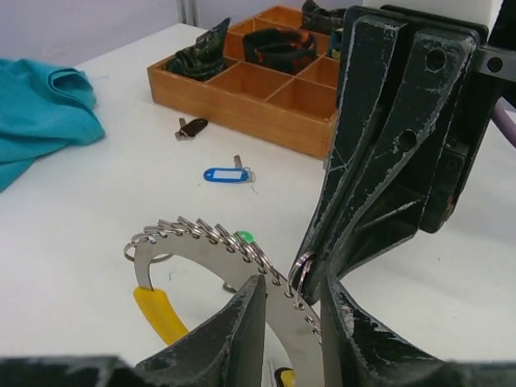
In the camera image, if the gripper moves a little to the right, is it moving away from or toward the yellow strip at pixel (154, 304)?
away from
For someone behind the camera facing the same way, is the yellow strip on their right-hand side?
no
